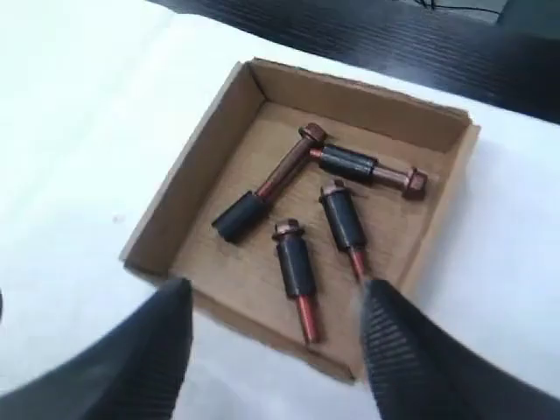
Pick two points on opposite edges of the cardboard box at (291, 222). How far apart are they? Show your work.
Real size ≈ 16.0 cm
Edge pixels: (235, 329), (365, 85)
Apparent size = √((365 − 235)² + (329 − 85)²) = 276 px
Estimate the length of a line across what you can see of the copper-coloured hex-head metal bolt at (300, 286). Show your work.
Real size ≈ 7.1 cm
Edge pixels: (284, 220), (314, 342)
Apparent size = √((314 − 284)² + (342 − 220)²) = 126 px
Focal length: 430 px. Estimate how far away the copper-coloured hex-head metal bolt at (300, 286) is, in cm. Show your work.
Depth = focal length × real size ÷ apparent size = 430 × 7.1 ÷ 126 = 24.2 cm
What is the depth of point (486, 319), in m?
0.232
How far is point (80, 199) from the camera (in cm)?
31.9
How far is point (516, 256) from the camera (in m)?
0.239
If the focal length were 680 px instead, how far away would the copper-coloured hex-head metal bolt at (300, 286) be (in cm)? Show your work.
Depth = focal length × real size ÷ apparent size = 680 × 7.1 ÷ 126 = 38.3 cm
